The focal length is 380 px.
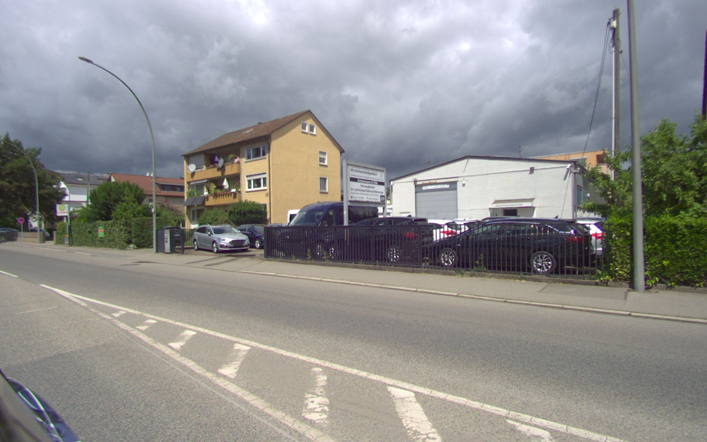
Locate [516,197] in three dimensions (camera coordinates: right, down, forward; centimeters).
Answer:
(1242, -177, 2935)

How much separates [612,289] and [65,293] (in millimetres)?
12124

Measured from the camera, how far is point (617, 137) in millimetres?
9567

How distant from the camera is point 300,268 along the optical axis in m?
13.1

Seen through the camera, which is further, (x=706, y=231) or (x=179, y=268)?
(x=179, y=268)

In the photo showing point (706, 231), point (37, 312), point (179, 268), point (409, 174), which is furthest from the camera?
point (409, 174)

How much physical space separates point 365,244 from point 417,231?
1908 millimetres

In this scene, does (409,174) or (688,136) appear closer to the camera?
(688,136)

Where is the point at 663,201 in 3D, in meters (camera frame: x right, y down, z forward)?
(7.09, -0.44, 8.87)

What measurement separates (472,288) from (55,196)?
56.2 meters

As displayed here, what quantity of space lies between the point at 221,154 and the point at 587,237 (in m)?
37.2

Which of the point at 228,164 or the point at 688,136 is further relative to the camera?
the point at 228,164

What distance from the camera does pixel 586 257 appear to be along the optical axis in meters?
8.77

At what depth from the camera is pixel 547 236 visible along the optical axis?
9.61 m

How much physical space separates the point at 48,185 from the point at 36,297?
47.5 meters

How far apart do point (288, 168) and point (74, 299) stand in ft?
91.5

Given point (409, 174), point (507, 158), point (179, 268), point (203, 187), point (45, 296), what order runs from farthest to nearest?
point (203, 187) > point (409, 174) > point (507, 158) > point (179, 268) > point (45, 296)

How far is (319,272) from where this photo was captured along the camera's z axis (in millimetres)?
12148

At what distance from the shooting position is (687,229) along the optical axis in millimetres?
7644

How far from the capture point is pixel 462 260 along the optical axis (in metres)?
11.5

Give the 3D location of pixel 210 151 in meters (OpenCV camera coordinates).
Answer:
(-14.93, -7.04, 39.22)

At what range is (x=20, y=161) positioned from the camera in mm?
41962

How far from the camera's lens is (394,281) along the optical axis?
10.0 m
